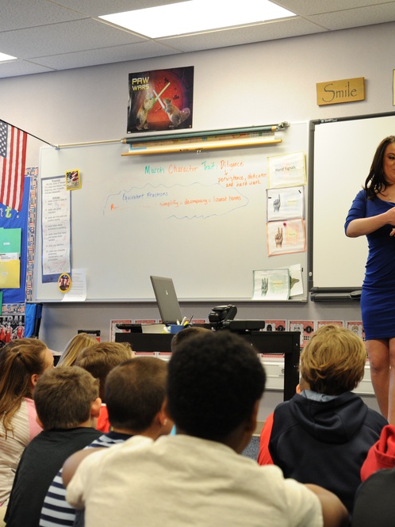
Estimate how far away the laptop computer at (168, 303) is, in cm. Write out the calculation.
Edge pixels: (160, 276), (173, 324)
True size ~ 32.2 cm
Size in pixels = sqrt((173 - 160)**2 + (324 - 276)**2) = 50 px
Focal length ~ 710 px
Depth = focal length * true size / size in pixels = 710 * 32.2 / 50 = 457.2 cm
